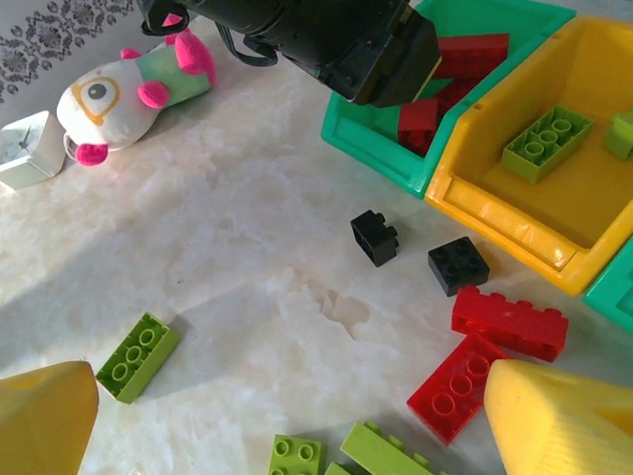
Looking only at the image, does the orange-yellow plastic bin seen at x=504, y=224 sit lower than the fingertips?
No.

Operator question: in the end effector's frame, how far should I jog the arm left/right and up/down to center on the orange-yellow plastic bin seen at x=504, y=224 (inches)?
In gripper coordinates, pointing the fingers straight at the orange-yellow plastic bin seen at x=504, y=224 calls for a shift of 5.7 in right and 2.0 in down.

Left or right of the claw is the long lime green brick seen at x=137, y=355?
Left.

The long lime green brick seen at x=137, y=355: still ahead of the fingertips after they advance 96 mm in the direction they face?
yes

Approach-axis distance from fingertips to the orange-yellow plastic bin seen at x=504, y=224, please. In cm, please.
It's 18.6 cm.

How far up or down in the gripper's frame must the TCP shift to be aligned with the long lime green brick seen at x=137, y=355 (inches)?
For the arm to point straight at the long lime green brick seen at x=137, y=355, its up/down shift in the gripper frame is 6.8 in down.

